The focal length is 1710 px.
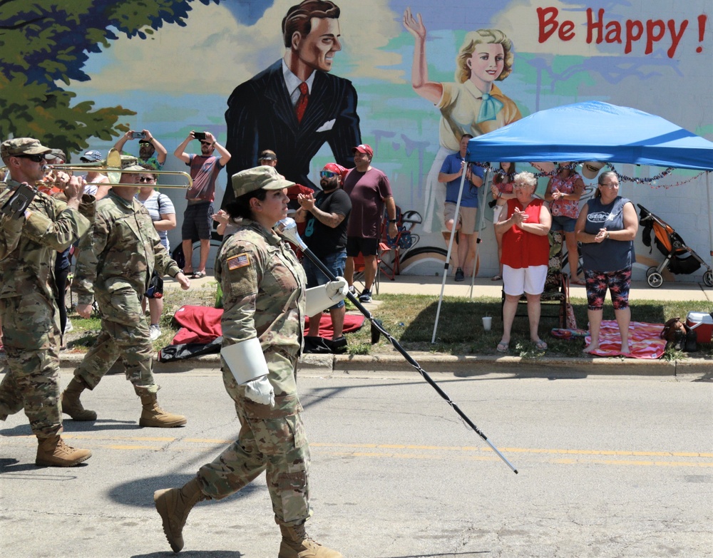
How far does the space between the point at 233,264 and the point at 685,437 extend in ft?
20.2

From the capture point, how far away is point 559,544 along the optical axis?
30.6ft

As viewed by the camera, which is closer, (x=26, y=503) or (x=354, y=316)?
(x=26, y=503)

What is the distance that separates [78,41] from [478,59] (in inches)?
277

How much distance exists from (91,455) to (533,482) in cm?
332

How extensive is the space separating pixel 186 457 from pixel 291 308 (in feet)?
13.3

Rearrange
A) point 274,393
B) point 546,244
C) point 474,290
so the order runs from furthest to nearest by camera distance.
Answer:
point 474,290, point 546,244, point 274,393

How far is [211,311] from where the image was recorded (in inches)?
817

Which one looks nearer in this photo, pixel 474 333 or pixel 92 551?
pixel 92 551

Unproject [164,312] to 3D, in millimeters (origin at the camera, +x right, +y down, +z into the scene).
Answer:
(-2524, 440, 22453)

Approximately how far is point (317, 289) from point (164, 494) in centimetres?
142

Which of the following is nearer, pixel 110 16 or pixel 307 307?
pixel 307 307

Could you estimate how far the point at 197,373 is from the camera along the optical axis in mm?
18453

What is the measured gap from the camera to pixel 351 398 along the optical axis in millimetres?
16172

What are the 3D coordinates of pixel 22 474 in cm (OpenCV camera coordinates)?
(-230, 134, 1177)

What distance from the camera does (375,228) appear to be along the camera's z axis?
74.5 feet

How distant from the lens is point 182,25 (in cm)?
2945

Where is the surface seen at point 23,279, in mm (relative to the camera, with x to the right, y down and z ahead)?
(-2254, 0, 11586)

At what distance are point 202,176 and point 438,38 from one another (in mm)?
4570

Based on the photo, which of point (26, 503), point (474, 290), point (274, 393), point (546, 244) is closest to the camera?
point (274, 393)

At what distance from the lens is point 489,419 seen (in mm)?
14508

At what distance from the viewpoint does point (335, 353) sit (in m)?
19.1

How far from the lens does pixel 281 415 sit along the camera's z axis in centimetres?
833
